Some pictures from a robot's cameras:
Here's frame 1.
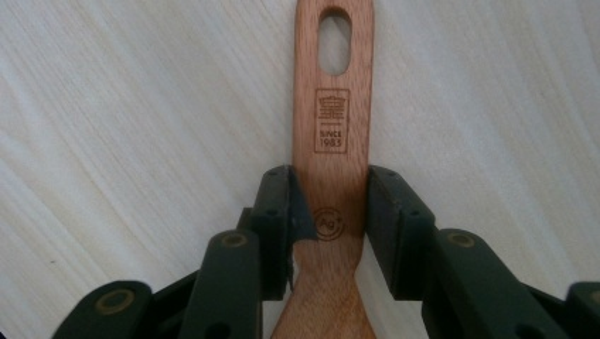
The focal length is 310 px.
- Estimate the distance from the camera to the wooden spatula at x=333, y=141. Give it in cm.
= 8.8
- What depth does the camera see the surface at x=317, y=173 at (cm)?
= 8.9
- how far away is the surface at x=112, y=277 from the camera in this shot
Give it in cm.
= 12.2
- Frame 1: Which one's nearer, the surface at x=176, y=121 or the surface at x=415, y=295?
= surface at x=415, y=295
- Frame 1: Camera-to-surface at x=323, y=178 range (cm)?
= 9.0
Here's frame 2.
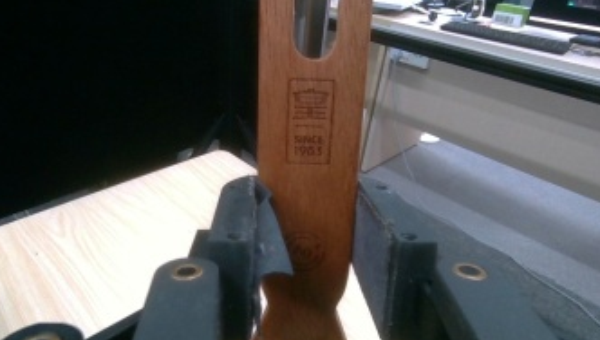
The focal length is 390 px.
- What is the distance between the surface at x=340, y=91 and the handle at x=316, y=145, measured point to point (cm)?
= 1.3
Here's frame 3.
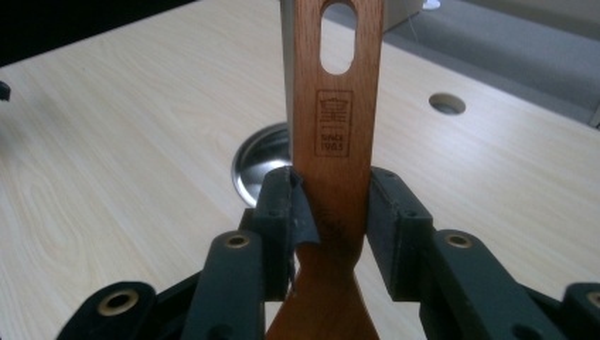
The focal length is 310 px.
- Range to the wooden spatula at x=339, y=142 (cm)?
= 8.8
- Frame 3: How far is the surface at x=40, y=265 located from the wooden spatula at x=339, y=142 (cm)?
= 32.5
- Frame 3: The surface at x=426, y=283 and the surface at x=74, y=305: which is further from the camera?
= surface at x=74, y=305
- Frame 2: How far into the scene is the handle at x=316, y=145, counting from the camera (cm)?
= 9.0
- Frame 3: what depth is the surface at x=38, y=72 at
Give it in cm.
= 47.0
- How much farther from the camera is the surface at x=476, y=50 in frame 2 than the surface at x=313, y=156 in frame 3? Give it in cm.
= 118.7
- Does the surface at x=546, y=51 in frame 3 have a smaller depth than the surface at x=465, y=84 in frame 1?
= no
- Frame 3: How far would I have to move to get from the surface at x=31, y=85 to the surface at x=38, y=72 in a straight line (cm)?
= 3.3
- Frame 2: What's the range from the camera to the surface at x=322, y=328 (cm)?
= 9.4
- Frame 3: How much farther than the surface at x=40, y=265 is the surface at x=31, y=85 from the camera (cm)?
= 17.2
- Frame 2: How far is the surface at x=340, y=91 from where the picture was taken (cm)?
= 8.8
